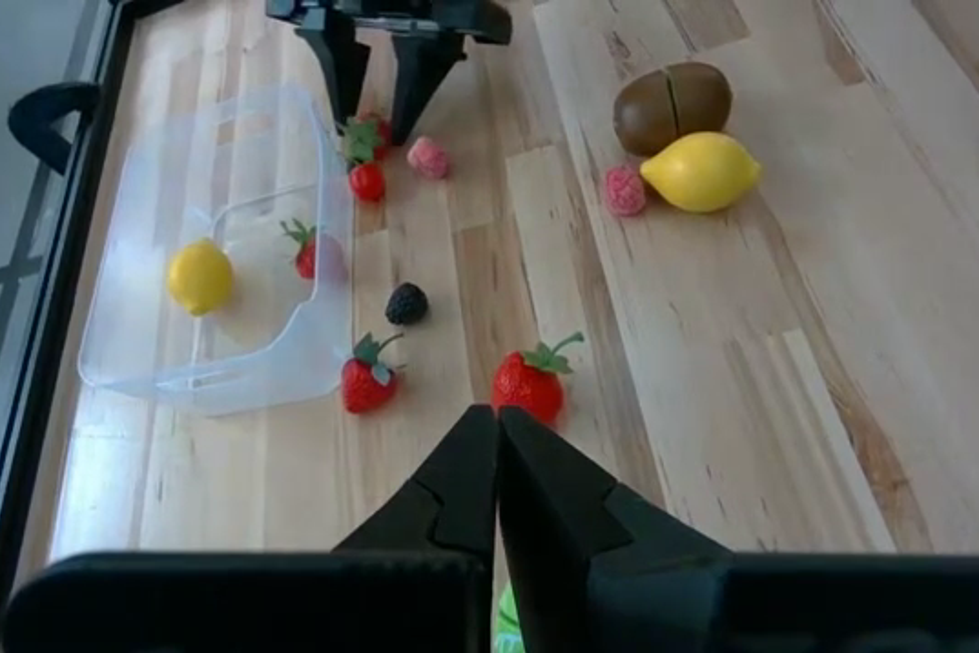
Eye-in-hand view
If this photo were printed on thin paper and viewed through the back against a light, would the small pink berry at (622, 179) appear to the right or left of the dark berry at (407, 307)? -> left
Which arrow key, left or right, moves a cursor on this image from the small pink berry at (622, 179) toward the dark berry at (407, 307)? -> left
